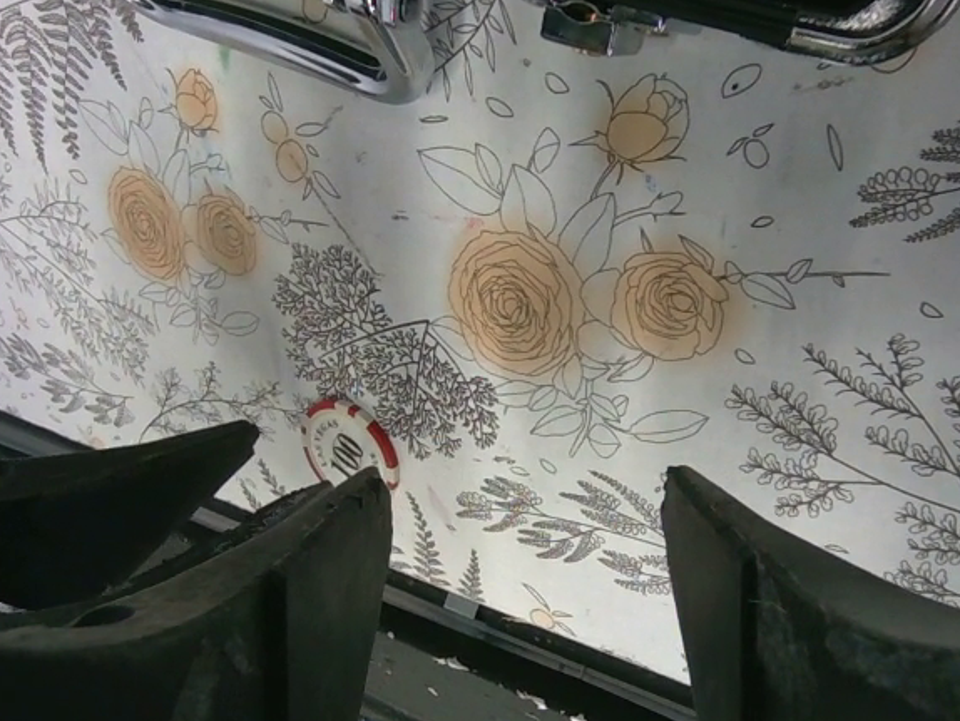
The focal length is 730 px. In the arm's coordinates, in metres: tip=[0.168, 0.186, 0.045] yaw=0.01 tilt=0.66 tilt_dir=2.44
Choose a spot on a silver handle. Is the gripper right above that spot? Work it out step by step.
Silver handle: at (388, 71)
Going straight down, the gripper lands at: (612, 396)
Error right in the image ≈ -0.047 m
Error up in the image ≈ 0.075 m
Image right, in the arm's axes = (cos(yaw), sin(yaw)) = (cos(0.01), sin(0.01)) = (1.000, 0.010)
Image up, in the arm's axes = (-sin(yaw), cos(yaw)) = (-0.010, 1.000)
Move = error right · image right + error up · image up = -0.047 · (1.000, 0.010) + 0.075 · (-0.010, 1.000) = (-0.048, 0.075) m
Goal = tip + move = (0.168, 0.186) + (-0.048, 0.075) = (0.120, 0.261) m
Distance to move = √((-0.048)² + 0.075²) = 0.089 m
Lined up (within 0.02 m)? 0.089 ≥ 0.02, so no
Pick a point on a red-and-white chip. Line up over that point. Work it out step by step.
Red-and-white chip: at (343, 435)
Going straight down, the gripper lands at: (612, 396)
Error right in the image ≈ -0.096 m
Error up in the image ≈ -0.038 m
Image right, in the arm's axes = (cos(yaw), sin(yaw)) = (cos(0.01), sin(0.01)) = (1.000, 0.010)
Image up, in the arm's axes = (-sin(yaw), cos(yaw)) = (-0.010, 1.000)
Move = error right · image right + error up · image up = -0.096 · (1.000, 0.010) + (-0.038) · (-0.010, 1.000) = (-0.096, -0.039) m
Goal = tip + move = (0.168, 0.186) + (-0.096, -0.039) = (0.072, 0.147) m
Distance to move = √((-0.096)² + (-0.039)²) = 0.104 m
Lined up before moving (within 0.02 m)? 0.104 ≥ 0.02, so no
